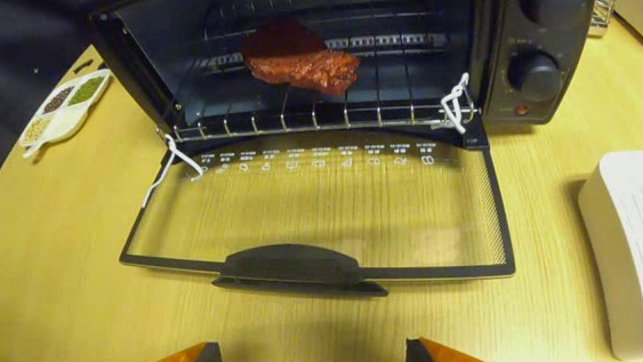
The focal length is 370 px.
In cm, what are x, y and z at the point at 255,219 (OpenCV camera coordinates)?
(-5.0, 3.4, 28.1)

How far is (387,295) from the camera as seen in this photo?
8.81 inches

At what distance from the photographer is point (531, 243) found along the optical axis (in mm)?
225

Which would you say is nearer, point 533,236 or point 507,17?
point 507,17

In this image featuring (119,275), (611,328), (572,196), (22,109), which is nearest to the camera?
(611,328)

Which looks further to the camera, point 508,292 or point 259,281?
point 259,281

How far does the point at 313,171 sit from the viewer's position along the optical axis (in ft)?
0.958

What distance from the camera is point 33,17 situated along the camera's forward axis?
0.583 m

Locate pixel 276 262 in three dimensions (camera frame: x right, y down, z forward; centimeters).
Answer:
(-2.7, 5.6, 21.9)

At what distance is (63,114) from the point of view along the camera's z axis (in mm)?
447

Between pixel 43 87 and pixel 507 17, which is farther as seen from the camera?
pixel 43 87

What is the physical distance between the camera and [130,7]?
218mm

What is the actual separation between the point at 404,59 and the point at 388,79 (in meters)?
0.030

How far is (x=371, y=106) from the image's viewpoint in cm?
26.7

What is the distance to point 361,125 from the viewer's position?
0.894ft

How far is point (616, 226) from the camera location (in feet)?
0.580

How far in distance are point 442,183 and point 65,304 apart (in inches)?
14.04

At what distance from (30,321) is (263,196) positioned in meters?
0.295

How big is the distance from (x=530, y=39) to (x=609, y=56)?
0.829 ft

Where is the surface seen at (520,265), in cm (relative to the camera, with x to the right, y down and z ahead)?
(13.3, 6.2, 21.8)

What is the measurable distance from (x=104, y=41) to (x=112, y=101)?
10.14 inches

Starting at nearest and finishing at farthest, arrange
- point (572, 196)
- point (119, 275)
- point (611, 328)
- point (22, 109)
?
point (611, 328)
point (572, 196)
point (119, 275)
point (22, 109)

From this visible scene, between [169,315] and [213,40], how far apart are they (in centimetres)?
29.8
